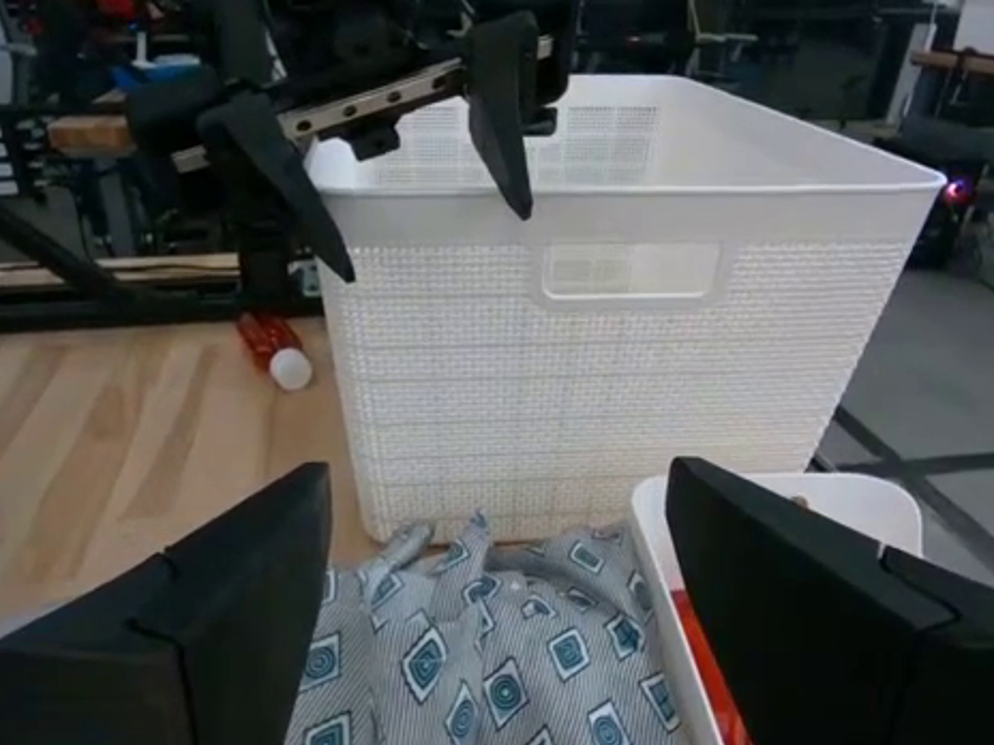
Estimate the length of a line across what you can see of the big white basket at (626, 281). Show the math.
True span ≈ 27.3 cm
Opposite edges: (335, 348), (910, 242)
Span in the image = sqrt((910 - 335)^2 + (348 - 242)^2) = 585 px
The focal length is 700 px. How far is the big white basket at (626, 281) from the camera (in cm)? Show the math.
Distance = focal length * true span / span in the image = 700 * 27.3 / 585 = 32.7 cm
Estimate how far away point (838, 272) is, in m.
0.33
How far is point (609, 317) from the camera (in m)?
0.33
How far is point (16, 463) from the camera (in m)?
0.48
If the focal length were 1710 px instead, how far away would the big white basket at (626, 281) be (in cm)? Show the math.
Distance = focal length * true span / span in the image = 1710 * 27.3 / 585 = 79.8 cm
